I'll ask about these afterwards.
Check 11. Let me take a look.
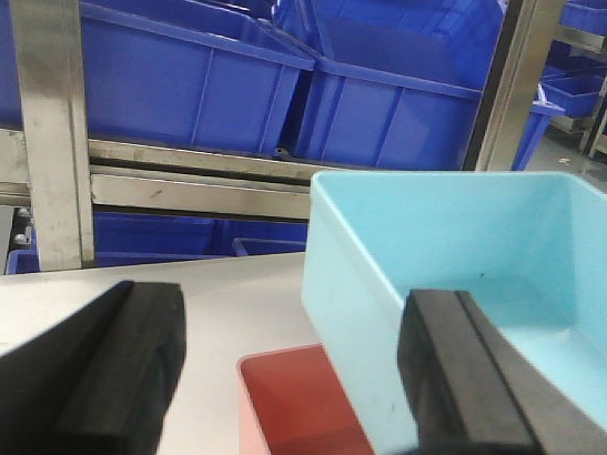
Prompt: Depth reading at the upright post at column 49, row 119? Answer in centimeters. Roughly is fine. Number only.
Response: 56

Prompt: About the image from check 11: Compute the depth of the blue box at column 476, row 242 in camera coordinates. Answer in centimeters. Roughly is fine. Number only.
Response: 44

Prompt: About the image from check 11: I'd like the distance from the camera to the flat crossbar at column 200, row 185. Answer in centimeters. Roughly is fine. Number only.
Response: 69

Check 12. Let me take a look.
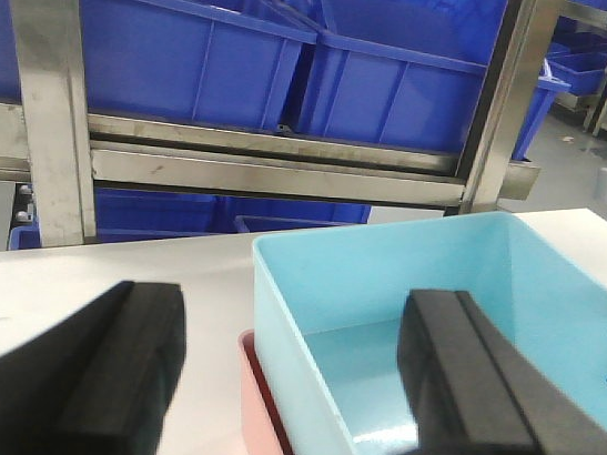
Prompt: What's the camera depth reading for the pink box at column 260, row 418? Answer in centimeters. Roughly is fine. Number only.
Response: 37

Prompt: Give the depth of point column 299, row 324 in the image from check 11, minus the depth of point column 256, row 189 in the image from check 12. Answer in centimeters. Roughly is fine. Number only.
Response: -11

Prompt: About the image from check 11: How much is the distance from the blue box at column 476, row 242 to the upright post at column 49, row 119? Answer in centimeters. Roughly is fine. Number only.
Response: 44

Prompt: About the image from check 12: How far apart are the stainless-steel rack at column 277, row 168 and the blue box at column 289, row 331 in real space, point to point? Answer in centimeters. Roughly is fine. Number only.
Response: 45

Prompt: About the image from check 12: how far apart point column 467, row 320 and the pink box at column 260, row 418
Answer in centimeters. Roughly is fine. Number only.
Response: 30

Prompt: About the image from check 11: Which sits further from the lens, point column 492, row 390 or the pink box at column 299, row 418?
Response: pink box at column 299, row 418

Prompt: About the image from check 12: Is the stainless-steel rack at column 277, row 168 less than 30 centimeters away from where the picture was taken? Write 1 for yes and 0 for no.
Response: 0

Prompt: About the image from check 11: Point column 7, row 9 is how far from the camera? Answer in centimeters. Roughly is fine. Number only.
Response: 55

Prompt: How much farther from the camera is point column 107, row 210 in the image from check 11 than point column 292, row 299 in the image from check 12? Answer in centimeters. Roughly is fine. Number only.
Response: 24

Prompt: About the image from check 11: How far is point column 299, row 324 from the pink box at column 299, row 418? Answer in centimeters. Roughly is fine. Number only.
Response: 18

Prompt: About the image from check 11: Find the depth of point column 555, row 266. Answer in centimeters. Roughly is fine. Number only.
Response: 45

